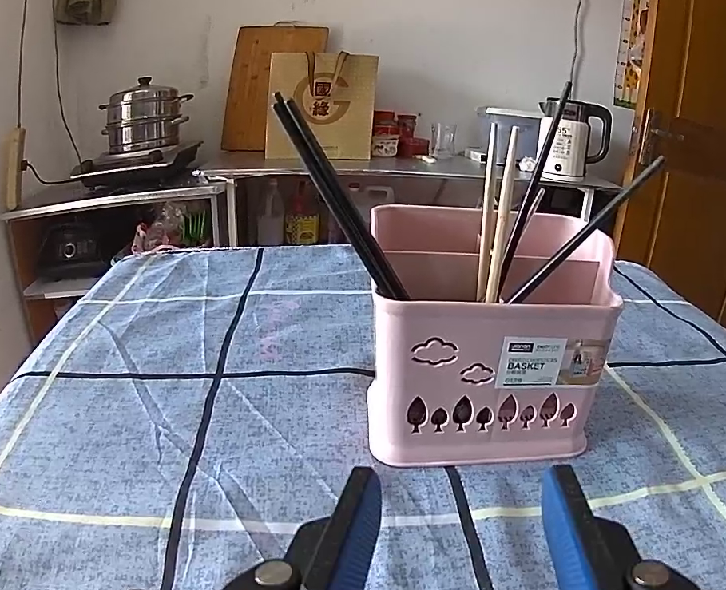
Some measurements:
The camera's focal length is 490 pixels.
**distance from the point at (155, 393) to the point at (603, 203), in feet? Leave out the unit.**
4.5

**What's nearer the camera in this picture, the point at (275, 283) or the point at (155, 393)?**
point at (155, 393)

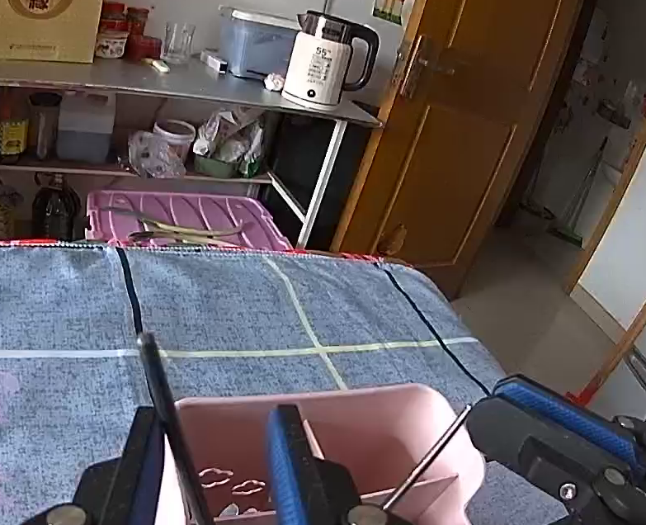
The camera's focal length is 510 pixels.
**distance from the point at (231, 41) to the point at (521, 6), in feet? Leave out the unit.**
3.0

**What's nearer the camera in this picture, the point at (360, 59) or the point at (445, 363)?**
point at (445, 363)

